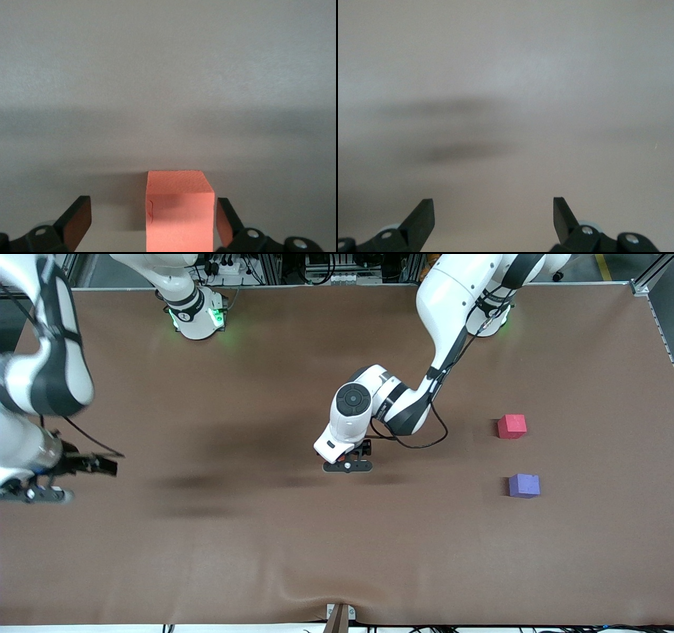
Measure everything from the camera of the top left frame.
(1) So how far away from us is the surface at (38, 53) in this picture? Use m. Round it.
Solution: About 0.21 metres.
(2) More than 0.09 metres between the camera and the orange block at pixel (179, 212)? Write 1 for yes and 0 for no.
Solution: 1
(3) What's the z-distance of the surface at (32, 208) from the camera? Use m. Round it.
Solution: About 0.23 metres.
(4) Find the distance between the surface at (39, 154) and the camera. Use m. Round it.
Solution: About 0.22 metres.
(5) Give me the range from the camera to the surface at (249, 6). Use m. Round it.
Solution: About 0.22 metres.
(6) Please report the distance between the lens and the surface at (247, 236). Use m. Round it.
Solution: About 0.10 metres.
